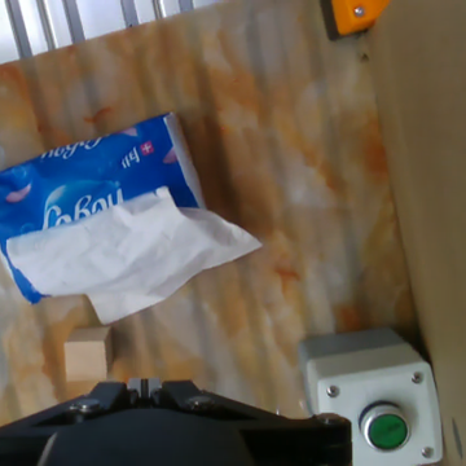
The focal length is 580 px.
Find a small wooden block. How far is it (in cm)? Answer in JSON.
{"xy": [87, 343], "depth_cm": 42.2}
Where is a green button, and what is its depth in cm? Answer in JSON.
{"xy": [388, 426], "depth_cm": 36.3}
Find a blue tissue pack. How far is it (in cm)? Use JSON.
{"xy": [92, 174], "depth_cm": 38.7}
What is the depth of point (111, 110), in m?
0.42
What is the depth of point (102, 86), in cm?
42.1
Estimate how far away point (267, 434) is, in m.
0.12
